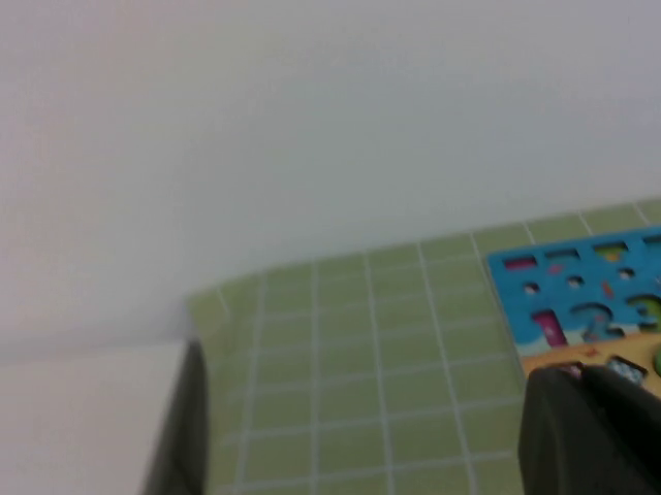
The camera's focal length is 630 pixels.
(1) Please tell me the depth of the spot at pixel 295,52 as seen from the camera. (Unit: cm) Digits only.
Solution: 50.8
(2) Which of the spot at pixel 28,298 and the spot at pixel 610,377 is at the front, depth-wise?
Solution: spot at pixel 610,377
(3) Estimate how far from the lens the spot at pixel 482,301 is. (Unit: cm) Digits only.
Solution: 51.8
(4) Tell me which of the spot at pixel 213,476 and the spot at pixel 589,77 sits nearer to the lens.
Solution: spot at pixel 213,476
